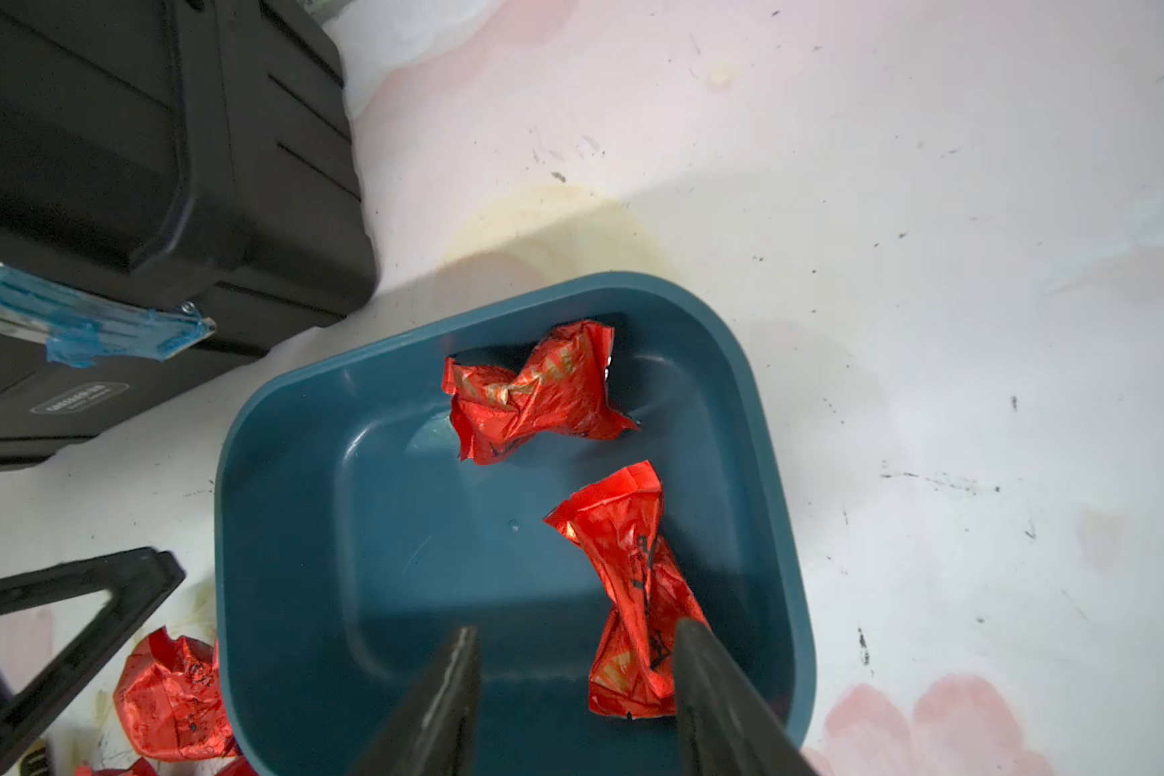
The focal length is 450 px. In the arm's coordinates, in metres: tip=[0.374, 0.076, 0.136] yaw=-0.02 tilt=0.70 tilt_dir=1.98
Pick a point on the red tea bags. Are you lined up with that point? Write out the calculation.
Red tea bags: at (540, 393)
Going straight down, the gripper lands at: (646, 570)
Error right in the image ≈ -0.036 m
Error up in the image ≈ 0.063 m
Image right, in the arm's axes = (cos(yaw), sin(yaw)) = (cos(-0.02), sin(-0.02)) = (1.000, -0.020)
Image up, in the arm's axes = (-sin(yaw), cos(yaw)) = (0.020, 1.000)
Move = error right × image right + error up × image up = -0.036 × (1.000, -0.020) + 0.063 × (0.020, 1.000) = (-0.035, 0.064) m
New position = tip + move = (0.374, 0.076) + (-0.035, 0.064) = (0.339, 0.140) m
Length of the move = √((-0.035)² + 0.064²) = 0.073 m
Lined up (within 0.02 m)? 0.073 ≥ 0.02, so no
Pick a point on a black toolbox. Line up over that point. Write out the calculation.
Black toolbox: at (145, 174)
Going straight down, the gripper lands at: (646, 570)
Error right in the image ≈ -0.159 m
Error up in the image ≈ 0.130 m
Image right, in the arm's axes = (cos(yaw), sin(yaw)) = (cos(-0.02), sin(-0.02)) = (1.000, -0.020)
Image up, in the arm's axes = (-sin(yaw), cos(yaw)) = (0.020, 1.000)
Move = error right × image right + error up × image up = -0.159 × (1.000, -0.020) + 0.130 × (0.020, 1.000) = (-0.156, 0.133) m
New position = tip + move = (0.374, 0.076) + (-0.156, 0.133) = (0.218, 0.209) m
Length of the move = √((-0.156)² + 0.133²) = 0.205 m
Already lined up (within 0.02 m)? 0.205 ≥ 0.02, so no
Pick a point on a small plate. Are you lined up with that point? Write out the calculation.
Small plate: at (78, 398)
Going straight down, the gripper lands at: (646, 570)
Error right in the image ≈ -0.347 m
Error up in the image ≈ 0.073 m
Image right, in the arm's axes = (cos(yaw), sin(yaw)) = (cos(-0.02), sin(-0.02)) = (1.000, -0.020)
Image up, in the arm's axes = (-sin(yaw), cos(yaw)) = (0.020, 1.000)
Move = error right × image right + error up × image up = -0.347 × (1.000, -0.020) + 0.073 × (0.020, 1.000) = (-0.346, 0.080) m
New position = tip + move = (0.374, 0.076) + (-0.346, 0.080) = (0.028, 0.156) m
Length of the move = √((-0.346)² + 0.080²) = 0.355 m
Lined up (within 0.02 m)? 0.355 ≥ 0.02, so no
